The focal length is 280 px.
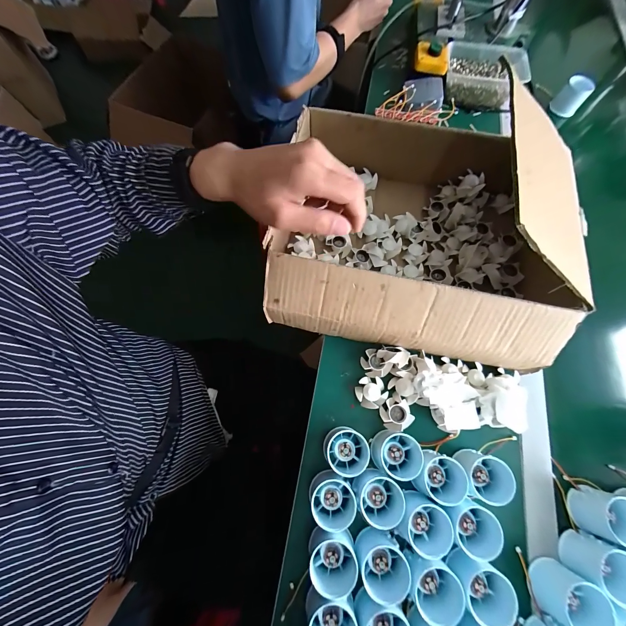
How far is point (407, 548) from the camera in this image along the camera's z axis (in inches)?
13.43

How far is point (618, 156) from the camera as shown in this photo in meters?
1.089

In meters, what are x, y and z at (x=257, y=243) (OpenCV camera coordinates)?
(-0.135, -0.170, 0.680)

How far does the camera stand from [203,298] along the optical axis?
29.99 inches

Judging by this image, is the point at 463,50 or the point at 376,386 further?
the point at 463,50

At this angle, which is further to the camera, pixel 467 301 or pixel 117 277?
pixel 117 277

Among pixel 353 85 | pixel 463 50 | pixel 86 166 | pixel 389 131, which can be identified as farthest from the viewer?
pixel 353 85

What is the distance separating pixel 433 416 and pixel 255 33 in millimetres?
1095

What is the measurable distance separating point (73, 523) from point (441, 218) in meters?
0.706

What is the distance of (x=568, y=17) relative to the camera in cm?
109.1

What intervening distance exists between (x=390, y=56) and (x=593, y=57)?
92.9cm

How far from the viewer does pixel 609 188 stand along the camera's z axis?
1264mm

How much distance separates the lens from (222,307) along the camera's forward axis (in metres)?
0.786

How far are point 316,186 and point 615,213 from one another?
5.980 ft

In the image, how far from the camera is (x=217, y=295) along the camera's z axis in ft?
2.508

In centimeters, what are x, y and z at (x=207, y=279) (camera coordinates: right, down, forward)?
(-27.8, -8.8, 73.0)

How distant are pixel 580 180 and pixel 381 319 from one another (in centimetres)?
157.6

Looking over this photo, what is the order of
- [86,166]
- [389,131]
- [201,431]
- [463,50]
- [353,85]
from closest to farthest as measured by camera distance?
[86,166], [389,131], [201,431], [463,50], [353,85]

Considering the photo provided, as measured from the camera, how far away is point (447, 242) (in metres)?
0.477

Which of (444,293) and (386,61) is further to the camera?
(386,61)

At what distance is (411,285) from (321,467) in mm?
271

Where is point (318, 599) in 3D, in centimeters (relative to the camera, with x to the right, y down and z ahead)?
(0.6, 30.1, 29.3)

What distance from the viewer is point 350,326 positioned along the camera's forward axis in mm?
389
